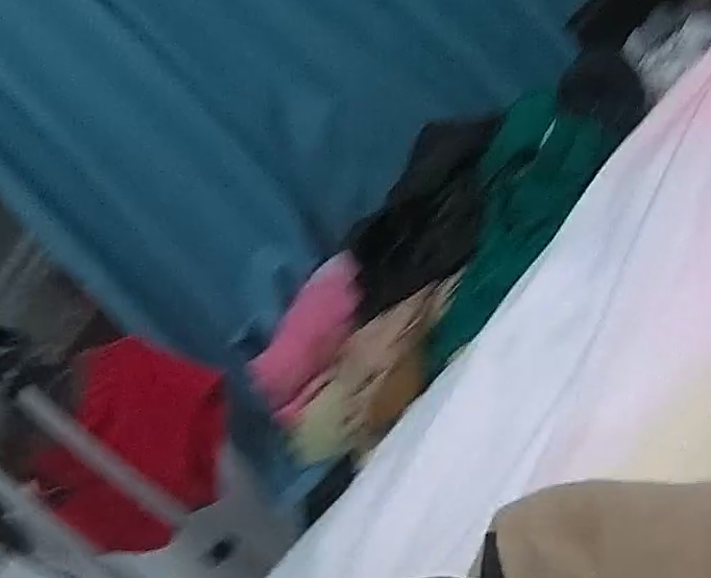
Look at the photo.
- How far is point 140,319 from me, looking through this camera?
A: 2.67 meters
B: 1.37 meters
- B
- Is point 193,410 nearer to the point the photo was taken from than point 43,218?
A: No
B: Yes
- B
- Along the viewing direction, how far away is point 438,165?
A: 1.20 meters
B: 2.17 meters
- A
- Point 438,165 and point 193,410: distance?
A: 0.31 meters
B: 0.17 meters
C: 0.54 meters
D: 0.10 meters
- C
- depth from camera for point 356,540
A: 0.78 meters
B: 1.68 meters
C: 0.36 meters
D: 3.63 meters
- C
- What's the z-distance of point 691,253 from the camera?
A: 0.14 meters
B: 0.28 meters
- B
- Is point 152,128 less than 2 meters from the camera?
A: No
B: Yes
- B
